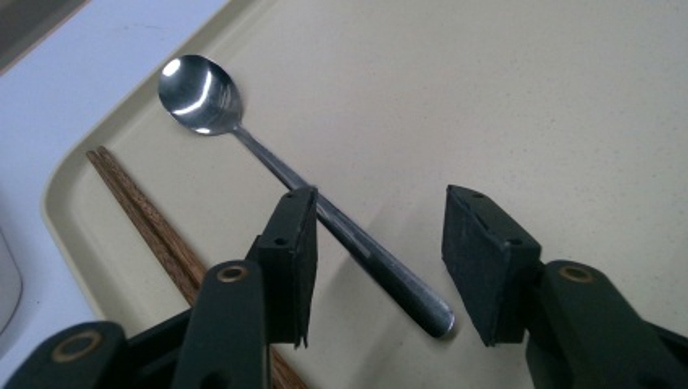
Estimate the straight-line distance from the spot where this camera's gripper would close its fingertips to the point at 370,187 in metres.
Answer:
0.022

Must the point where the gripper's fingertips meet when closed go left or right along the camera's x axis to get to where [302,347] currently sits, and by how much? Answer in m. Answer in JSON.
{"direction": "left", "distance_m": 0.023}

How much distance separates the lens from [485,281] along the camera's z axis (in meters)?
0.075

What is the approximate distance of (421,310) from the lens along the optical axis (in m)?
0.107

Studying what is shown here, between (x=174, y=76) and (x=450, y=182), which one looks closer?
(x=450, y=182)

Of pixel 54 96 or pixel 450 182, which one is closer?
pixel 450 182

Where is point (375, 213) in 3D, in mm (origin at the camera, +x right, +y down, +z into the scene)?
(11, 7, 127)

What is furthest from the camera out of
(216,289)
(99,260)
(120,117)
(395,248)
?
(120,117)

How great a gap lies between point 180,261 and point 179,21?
19.9 centimetres

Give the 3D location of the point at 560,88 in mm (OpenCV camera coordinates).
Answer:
(80, -39, 129)

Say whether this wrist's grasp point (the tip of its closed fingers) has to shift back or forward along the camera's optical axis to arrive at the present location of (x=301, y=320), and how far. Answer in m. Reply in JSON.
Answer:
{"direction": "back", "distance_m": 0.036}

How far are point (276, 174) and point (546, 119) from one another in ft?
0.346

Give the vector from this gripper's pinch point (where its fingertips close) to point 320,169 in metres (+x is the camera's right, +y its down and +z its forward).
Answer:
(-0.019, -0.018, 0.031)

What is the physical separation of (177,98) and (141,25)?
147 millimetres

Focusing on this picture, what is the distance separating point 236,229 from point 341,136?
0.058 m

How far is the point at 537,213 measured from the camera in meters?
0.110

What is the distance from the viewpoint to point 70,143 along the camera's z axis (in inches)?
8.75

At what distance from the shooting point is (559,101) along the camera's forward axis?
127mm

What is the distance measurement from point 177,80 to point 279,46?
0.058 m

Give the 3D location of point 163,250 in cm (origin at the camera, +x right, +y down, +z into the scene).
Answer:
(-7.5, 2.3, 14.5)

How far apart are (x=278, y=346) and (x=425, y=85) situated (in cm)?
11.7

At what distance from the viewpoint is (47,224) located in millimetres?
167

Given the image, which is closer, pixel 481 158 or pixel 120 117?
pixel 481 158

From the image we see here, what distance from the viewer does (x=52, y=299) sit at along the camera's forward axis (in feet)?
0.530

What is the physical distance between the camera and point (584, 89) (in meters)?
0.126

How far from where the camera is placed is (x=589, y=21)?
0.139m

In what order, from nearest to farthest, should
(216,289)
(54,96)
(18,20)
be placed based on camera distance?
1. (216,289)
2. (54,96)
3. (18,20)
